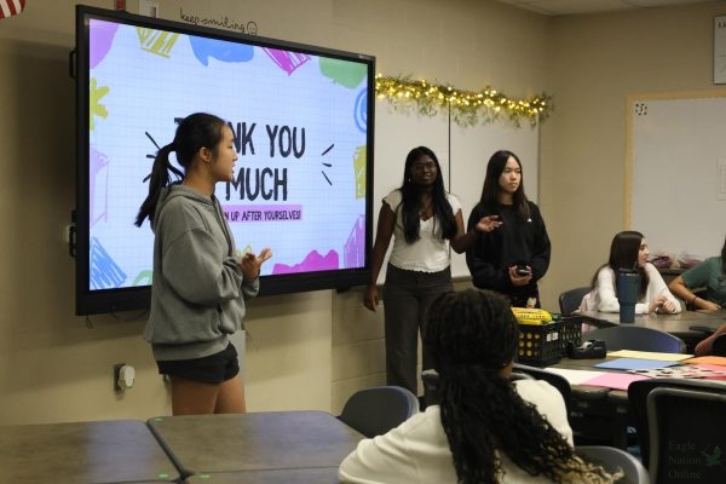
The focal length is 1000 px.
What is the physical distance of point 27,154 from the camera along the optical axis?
155 inches

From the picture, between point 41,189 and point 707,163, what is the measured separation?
193 inches

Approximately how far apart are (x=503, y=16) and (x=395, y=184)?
187 cm

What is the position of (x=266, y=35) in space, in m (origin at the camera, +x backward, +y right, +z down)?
(-5.04, -0.49, -1.04)

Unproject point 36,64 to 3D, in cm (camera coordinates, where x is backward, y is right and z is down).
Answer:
(-396, -129, -70)

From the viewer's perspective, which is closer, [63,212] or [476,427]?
[476,427]

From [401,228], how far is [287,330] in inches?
36.0

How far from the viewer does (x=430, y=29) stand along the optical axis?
658 cm

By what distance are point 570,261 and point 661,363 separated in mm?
4252

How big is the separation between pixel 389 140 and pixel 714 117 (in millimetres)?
2544

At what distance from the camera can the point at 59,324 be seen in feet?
13.4

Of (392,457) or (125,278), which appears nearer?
(392,457)

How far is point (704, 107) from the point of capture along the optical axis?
7160 mm

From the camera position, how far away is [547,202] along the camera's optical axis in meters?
7.89

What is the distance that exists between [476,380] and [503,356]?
7 centimetres

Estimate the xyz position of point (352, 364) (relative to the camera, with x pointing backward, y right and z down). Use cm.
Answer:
(-598, -6, 73)

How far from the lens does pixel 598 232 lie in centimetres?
771

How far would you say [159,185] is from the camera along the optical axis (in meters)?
3.29

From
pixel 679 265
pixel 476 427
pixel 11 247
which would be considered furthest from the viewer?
pixel 679 265

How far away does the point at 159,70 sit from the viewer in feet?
14.0

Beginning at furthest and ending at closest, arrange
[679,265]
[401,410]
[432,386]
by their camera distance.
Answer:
[679,265]
[432,386]
[401,410]

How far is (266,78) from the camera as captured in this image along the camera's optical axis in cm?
480
